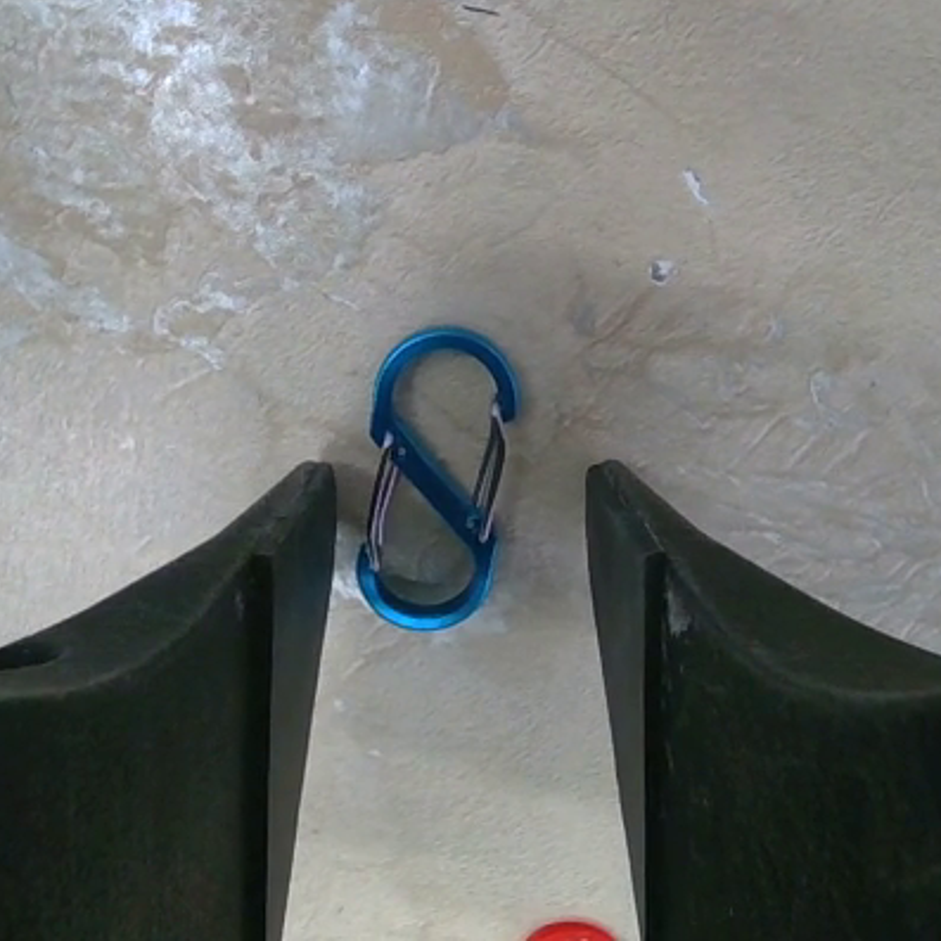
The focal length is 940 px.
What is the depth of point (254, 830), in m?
0.09
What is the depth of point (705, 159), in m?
0.14
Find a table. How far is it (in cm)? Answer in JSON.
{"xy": [925, 114], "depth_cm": 13.5}
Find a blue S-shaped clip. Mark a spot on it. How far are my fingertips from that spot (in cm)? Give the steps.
Where the fingertips would meet: pixel (459, 483), depth: about 15.0 cm
Blue S-shaped clip: pixel (432, 475), depth: about 15.2 cm
Forward = object depth - fingertip depth = 15.2 - 15.0 = 0.2 cm
Right of the fingertips: about -0.4 cm
Down from the fingertips: about -0.1 cm
Total distance = sqrt(forward^2 + right^2 + down^2) = sqrt(0.2^2 + (-0.4)^2 + (-0.1)^2) = 0.5 cm
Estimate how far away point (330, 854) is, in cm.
17.6
